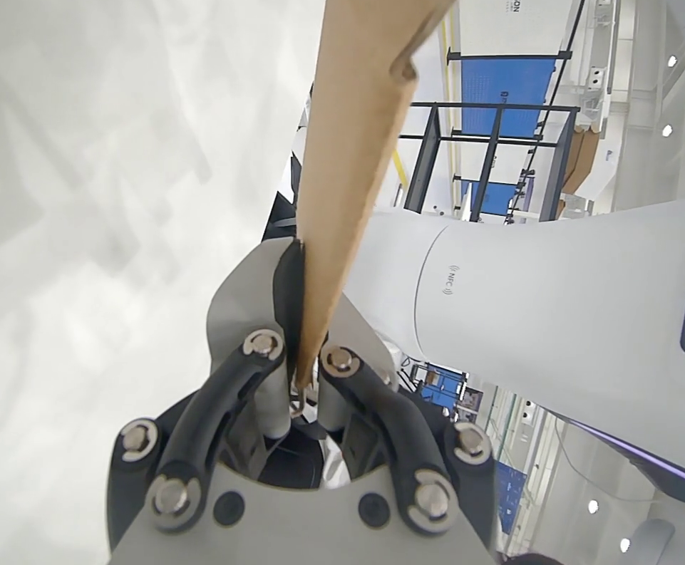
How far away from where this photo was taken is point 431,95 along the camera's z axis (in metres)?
3.192

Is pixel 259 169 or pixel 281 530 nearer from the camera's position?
pixel 281 530

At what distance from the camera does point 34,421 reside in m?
0.182

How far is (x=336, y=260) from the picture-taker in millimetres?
76

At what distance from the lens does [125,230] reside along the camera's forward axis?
0.217 metres

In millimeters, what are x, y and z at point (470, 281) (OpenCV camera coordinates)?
(155, -1, 432)

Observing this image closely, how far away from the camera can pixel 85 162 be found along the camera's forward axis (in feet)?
0.593

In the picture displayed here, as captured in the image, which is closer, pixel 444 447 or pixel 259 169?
pixel 444 447

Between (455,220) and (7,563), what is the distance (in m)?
0.569

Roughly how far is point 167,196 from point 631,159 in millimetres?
5466

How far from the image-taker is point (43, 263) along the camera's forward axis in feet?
0.560

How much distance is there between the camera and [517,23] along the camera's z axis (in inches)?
116.97

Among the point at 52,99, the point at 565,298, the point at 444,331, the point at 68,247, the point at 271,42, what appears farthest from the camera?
the point at 444,331

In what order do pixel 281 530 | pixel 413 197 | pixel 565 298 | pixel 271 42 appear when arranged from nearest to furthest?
pixel 281 530 → pixel 271 42 → pixel 565 298 → pixel 413 197

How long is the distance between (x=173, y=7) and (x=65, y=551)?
0.392 meters

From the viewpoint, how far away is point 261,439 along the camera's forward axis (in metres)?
0.091

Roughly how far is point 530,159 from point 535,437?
336.5 centimetres

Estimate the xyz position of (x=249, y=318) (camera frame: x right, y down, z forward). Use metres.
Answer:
(-0.028, 0.011, 0.102)

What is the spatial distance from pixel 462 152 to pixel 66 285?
4.571 metres

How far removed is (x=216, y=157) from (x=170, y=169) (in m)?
0.053

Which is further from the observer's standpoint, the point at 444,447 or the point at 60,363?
the point at 60,363

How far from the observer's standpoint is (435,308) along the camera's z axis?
45.3cm

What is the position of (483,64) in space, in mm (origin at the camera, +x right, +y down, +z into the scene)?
(1401, -2152, 3360)
